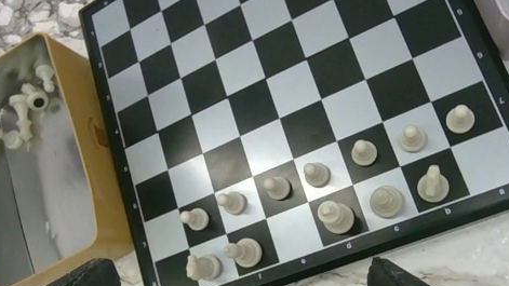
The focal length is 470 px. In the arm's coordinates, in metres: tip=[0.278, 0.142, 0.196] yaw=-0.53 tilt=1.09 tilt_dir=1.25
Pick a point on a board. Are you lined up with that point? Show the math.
Board: at (276, 51)
Spot straight below the gripper: (350, 278)
Offset right in the image ≈ -0.042 m
Offset up in the image ≈ 0.160 m
Image right, in the arm's axes = (cos(yaw), sin(yaw)) = (cos(-0.53), sin(-0.53)) = (0.863, -0.506)
Image up, in the arm's axes = (-sin(yaw), cos(yaw)) = (0.506, 0.863)
Move = offset right × image right + offset up × image up = -0.042 × (0.863, -0.506) + 0.160 × (0.506, 0.863) = (0.045, 0.159) m
Goal = tip + move = (0.278, 0.142) + (0.045, 0.159) = (0.323, 0.301) m
Distance to move = √(0.045² + 0.159²) = 0.165 m
Lined up (within 0.02 m)? 0.165 ≥ 0.02, so no
